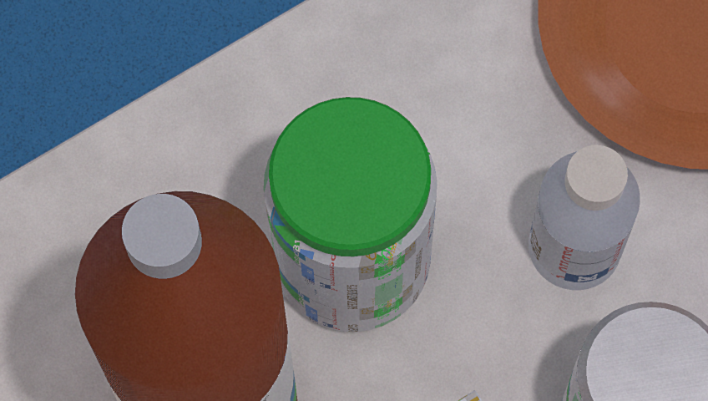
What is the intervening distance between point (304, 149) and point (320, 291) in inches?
3.39

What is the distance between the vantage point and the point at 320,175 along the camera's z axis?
3.223ft

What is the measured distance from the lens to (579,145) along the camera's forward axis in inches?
44.79

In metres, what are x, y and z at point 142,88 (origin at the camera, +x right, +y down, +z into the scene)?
(-0.202, -0.106, 1.947)

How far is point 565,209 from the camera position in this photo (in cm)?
102.6

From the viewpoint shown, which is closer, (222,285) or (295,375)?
(222,285)

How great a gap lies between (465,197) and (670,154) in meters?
0.114

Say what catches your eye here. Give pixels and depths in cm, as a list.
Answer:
- bottle (185, 303): 82.2 cm

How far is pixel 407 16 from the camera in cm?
116.4

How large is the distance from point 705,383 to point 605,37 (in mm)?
253

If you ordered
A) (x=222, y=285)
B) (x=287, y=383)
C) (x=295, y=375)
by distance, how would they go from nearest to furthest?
(x=222, y=285), (x=287, y=383), (x=295, y=375)

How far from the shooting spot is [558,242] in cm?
104.7

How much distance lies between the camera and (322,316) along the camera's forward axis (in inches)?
42.47

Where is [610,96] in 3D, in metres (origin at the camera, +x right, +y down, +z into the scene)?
(0.143, -0.058, 1.135)

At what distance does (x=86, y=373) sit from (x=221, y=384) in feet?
0.812

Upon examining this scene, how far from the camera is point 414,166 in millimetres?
984

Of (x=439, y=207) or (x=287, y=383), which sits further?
(x=439, y=207)

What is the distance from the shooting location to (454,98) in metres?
1.148
